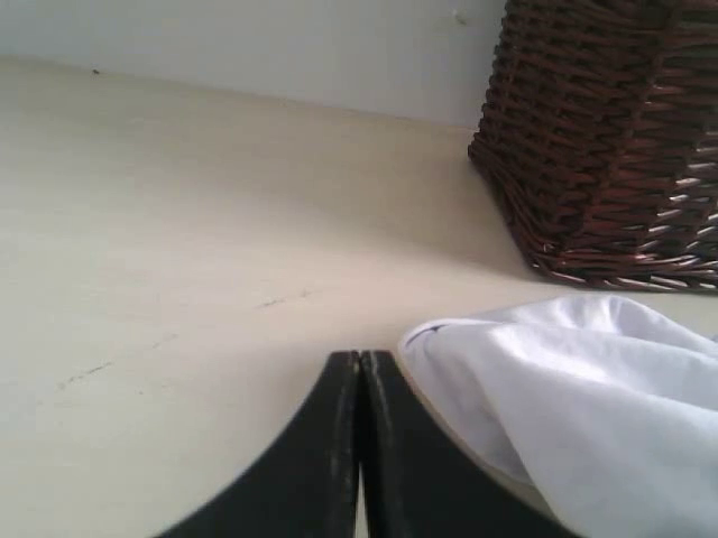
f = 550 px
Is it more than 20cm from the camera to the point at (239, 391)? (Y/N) Y
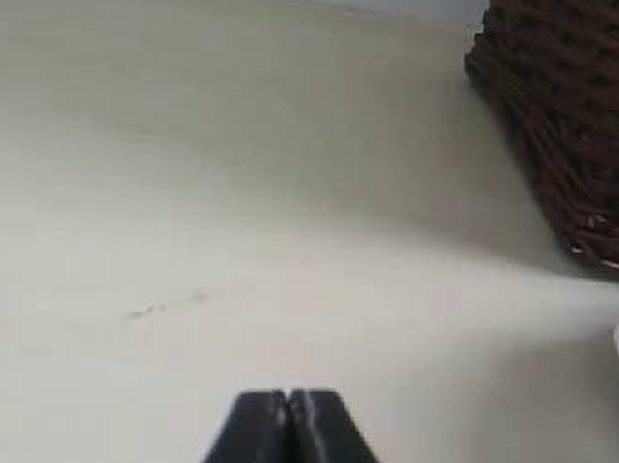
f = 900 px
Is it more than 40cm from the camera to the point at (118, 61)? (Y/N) Y
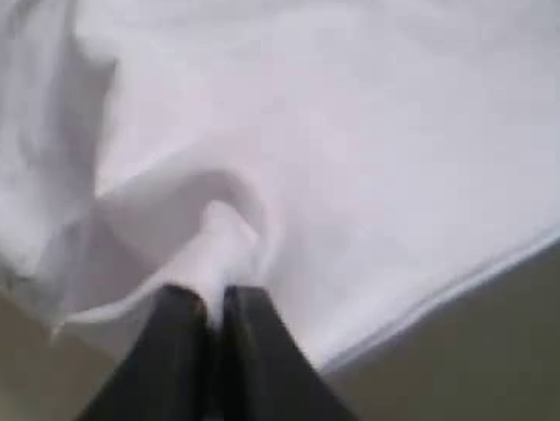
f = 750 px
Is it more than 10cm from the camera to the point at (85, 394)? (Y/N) Y
